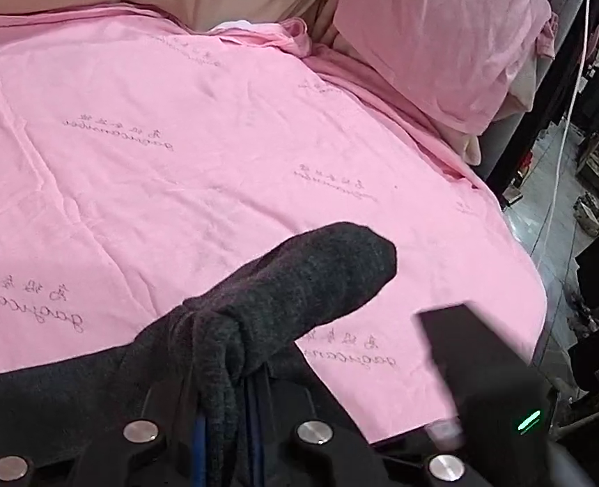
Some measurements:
The depth at the pink sheet at (x=64, y=175) is 328 mm.
Measured in 3D, the distance from the spot at (x=133, y=95) to the spot at (x=125, y=313) is 278 mm.
The distance of the pink sheet at (x=64, y=175) from the spot at (x=101, y=91) is about 143 mm.
From the camera's viewpoint, the farther of the spot at (x=133, y=95) and the spot at (x=125, y=313) is the spot at (x=133, y=95).
In this image, the depth of the spot at (x=546, y=92) is roughly 728 mm.
Comparing how far the spot at (x=519, y=205) and the spot at (x=101, y=91) are from the camera, the farther is the spot at (x=519, y=205).
